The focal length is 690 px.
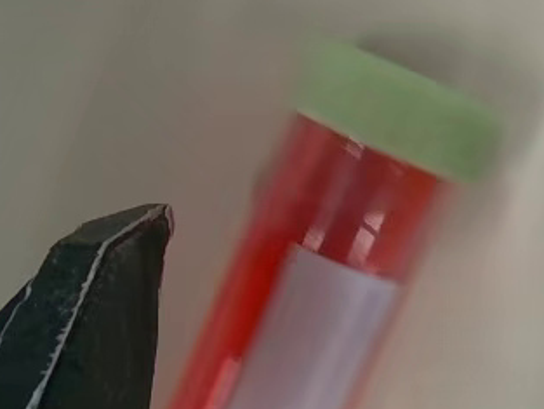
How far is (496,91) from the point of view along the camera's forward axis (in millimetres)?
124

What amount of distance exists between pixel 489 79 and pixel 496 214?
0.03 meters

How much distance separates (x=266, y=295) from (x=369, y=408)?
3.0cm

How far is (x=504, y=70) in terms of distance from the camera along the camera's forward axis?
0.404 ft

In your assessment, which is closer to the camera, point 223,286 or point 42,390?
point 42,390

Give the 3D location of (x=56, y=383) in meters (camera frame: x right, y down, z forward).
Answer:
(-0.019, 0.016, 0.063)

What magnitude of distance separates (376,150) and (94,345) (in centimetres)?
5.8

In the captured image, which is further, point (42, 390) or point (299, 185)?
point (299, 185)

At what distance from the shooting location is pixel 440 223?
0.13 metres

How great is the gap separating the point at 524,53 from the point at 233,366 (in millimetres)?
76

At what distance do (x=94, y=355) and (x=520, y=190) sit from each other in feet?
0.28

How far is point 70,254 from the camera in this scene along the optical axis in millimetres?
76

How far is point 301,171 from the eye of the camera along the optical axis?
0.384 feet

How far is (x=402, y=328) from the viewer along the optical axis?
0.413 feet

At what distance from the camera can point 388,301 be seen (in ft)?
0.39

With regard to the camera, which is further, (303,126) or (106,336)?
(303,126)

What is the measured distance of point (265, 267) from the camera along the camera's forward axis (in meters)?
0.12

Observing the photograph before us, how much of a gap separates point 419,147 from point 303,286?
0.03 meters

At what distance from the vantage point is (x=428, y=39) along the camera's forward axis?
0.13 meters

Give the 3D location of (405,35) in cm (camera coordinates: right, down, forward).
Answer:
(2.5, -3.2, 12.6)

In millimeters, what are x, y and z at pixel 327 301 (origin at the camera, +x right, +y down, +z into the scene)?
(9, 16, 115)
